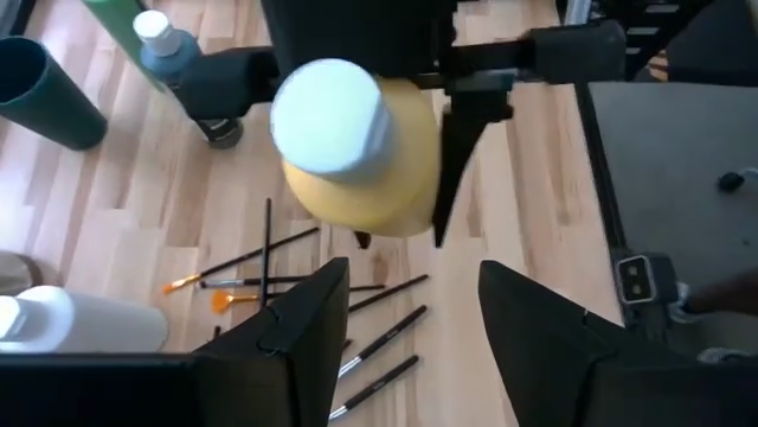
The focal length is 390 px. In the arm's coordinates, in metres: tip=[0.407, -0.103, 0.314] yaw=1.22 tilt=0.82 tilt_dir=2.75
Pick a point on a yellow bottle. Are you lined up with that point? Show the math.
Yellow bottle: pixel (354, 150)
Where the gripper would land if it went straight down: (382, 373)
Error right in the image ≈ -0.017 m
Error up in the image ≈ 0.017 m
Image right, in the arm's axes = (cos(yaw), sin(yaw)) = (cos(1.22), sin(1.22)) = (0.344, 0.939)
Image up, in the arm's axes = (-sin(yaw), cos(yaw)) = (-0.939, 0.344)
Move = error right × image right + error up × image up = -0.017 × (0.344, 0.939) + 0.017 × (-0.939, 0.344) = (-0.022, -0.010) m
Goal = tip + move = (0.407, -0.103) + (-0.022, -0.010) = (0.385, -0.113) m
Length of the move = √((-0.022)² + (-0.010)²) = 0.024 m
Lined up (within 0.02 m)? 0.024 ≥ 0.02, so no
